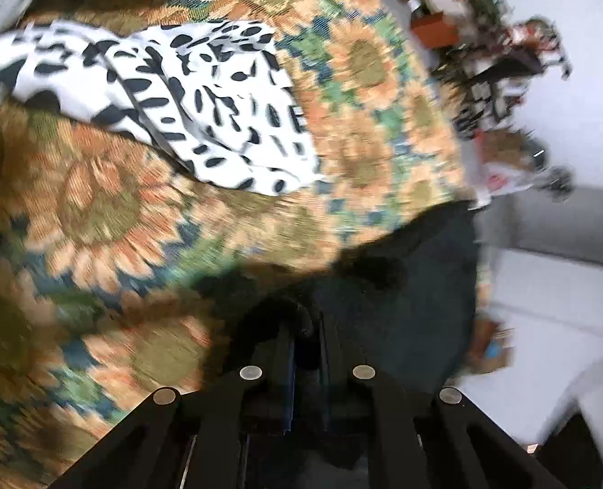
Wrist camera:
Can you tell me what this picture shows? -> A gripper reaches over a sunflower-patterned surface that holds a dark piece of fabric and a white cloth with black spots.
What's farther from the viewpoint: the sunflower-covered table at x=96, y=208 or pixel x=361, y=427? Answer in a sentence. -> The sunflower-covered table at x=96, y=208 lies farther out.
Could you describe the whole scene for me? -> A black gripper comes in from the bottom of the view, over dark fabric lying on a surface covered in a sunflower print. A white cloth with black spots lies toward the upper left. In the background on the right there is a blurry clutter of items near a pale floor or wall.
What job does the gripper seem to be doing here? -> It seems to be handling the dark fabric, perhaps to fold or move it.
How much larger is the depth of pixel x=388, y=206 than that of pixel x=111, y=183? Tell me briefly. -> Around 11.8 cm deeper.
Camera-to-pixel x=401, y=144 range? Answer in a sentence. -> I'd estimate 21.7 cm.
